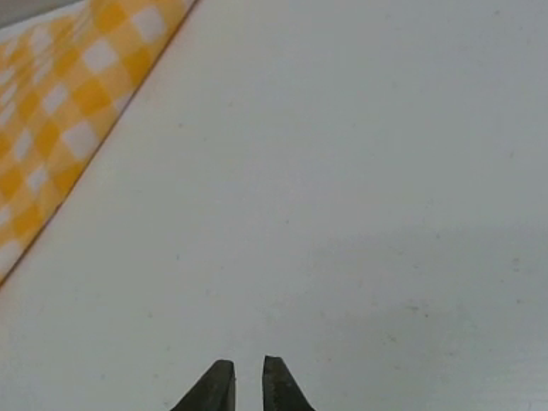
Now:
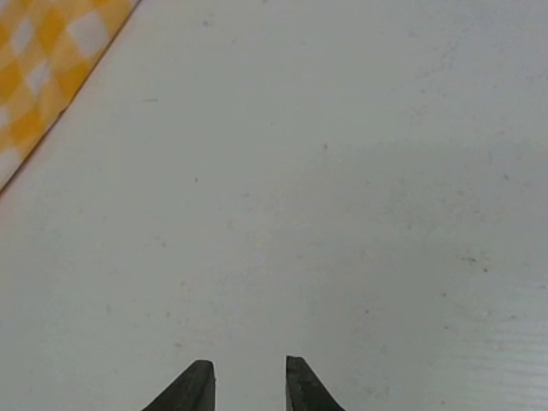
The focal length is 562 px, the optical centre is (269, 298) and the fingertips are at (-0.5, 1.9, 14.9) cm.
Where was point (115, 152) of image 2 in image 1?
[106, 238]
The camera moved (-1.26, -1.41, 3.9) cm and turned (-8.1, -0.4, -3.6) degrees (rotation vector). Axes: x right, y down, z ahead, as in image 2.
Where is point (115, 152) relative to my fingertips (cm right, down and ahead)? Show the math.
Same point in image 1: (106, 238)
Lens distortion: small
With the camera's turn undone = (106, 238) rotated by (8.1, 0.4, 3.6) degrees = (113, 146)
Disparity in y = 146 − 152 = -6 px, too small to triangulate
Estimated depth ≈ 36.6 cm
Right of the camera = (x − centre x) × depth / focal length = (115 − 269) × 36.6 / 562 = -10.0 cm
Down from the camera = (y − centre y) × depth / focal length = (152 − 298) × 36.6 / 562 = -9.5 cm
From the fingertips = (right, down, depth) − fingertips = (-10.0, -9.5, 36.6) − (-0.5, 1.9, 14.9) = (-9.5, -11.4, 21.7) cm
Would the fingertips close on that exact spot? no
